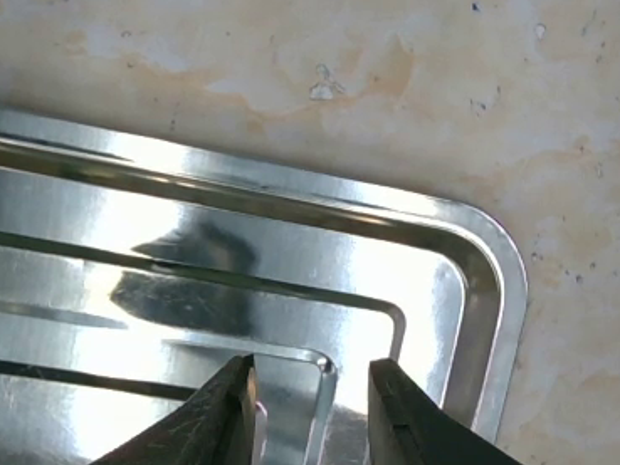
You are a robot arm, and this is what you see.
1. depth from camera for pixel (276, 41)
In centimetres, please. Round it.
23 centimetres
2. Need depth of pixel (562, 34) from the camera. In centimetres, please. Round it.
24 centimetres
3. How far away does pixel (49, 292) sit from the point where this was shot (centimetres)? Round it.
22 centimetres
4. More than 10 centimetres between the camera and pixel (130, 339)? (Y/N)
Y
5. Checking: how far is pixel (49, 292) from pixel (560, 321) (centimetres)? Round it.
19 centimetres
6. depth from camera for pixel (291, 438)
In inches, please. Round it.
9 inches
